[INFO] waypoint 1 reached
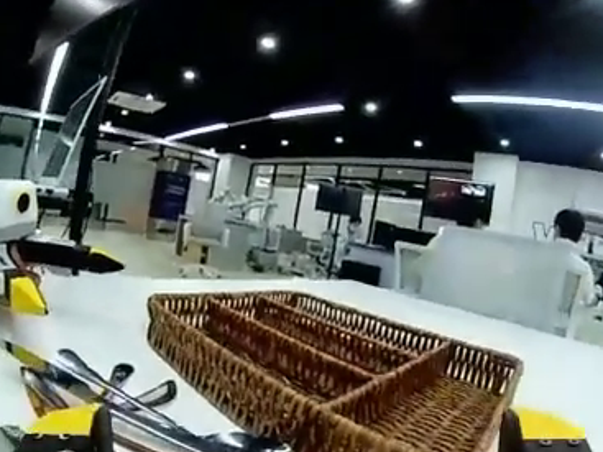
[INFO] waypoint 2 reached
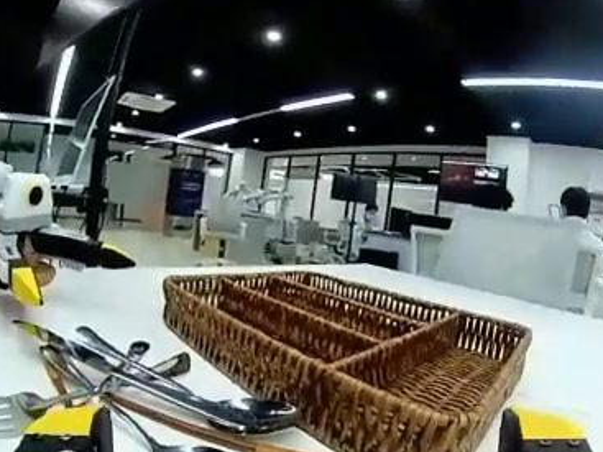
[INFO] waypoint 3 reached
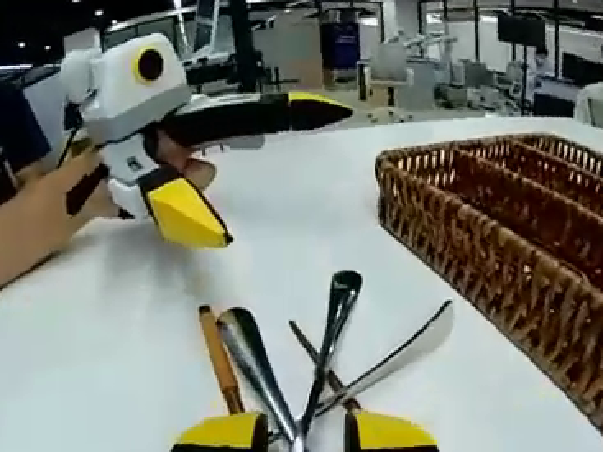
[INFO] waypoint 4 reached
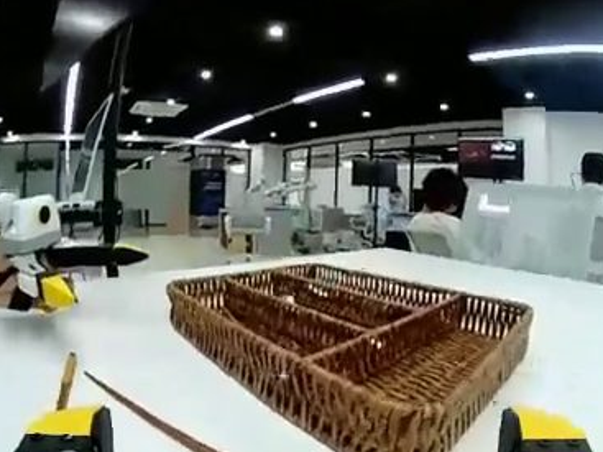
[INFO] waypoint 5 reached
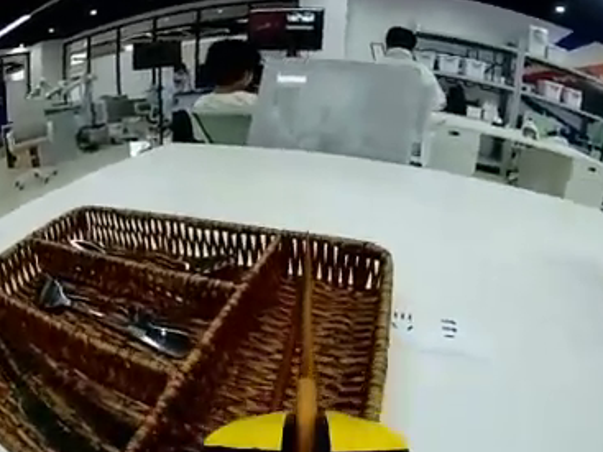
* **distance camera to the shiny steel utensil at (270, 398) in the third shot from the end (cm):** 13
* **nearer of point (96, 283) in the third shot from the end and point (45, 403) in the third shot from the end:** point (45, 403) in the third shot from the end
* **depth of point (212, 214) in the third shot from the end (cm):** 16
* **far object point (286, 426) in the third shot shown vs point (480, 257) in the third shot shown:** point (480, 257) in the third shot shown
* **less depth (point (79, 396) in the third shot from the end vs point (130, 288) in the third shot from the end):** point (79, 396) in the third shot from the end
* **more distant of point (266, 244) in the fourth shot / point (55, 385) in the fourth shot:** point (266, 244) in the fourth shot
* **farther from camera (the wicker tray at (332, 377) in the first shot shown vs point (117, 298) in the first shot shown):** point (117, 298) in the first shot shown
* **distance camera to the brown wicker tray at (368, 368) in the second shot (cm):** 24
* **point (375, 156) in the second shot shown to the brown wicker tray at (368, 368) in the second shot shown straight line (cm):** 539
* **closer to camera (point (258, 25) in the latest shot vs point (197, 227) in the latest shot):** point (197, 227) in the latest shot
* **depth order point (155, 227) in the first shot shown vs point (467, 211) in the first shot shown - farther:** point (155, 227) in the first shot shown
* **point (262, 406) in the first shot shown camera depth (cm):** 21
